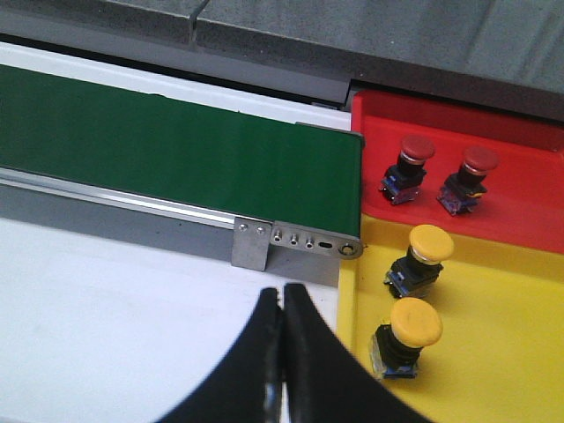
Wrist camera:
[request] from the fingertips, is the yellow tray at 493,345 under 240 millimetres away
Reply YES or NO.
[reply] NO
